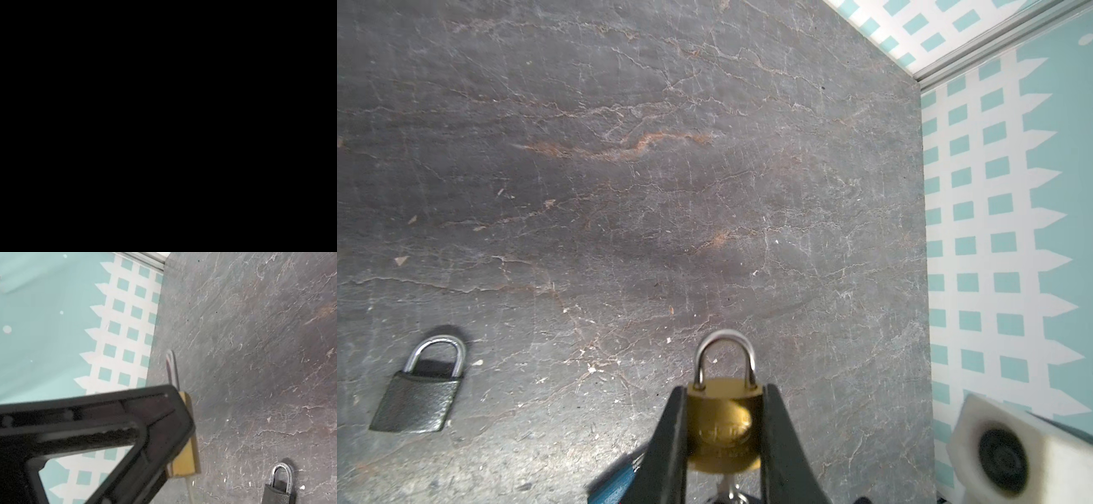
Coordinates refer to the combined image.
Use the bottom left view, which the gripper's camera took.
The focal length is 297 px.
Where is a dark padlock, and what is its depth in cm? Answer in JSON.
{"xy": [280, 499], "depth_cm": 26.1}
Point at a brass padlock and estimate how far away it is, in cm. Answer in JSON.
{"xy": [185, 459], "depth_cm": 9.0}
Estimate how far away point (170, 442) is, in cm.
8.4
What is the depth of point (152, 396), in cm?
8.8
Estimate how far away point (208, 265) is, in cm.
53.3
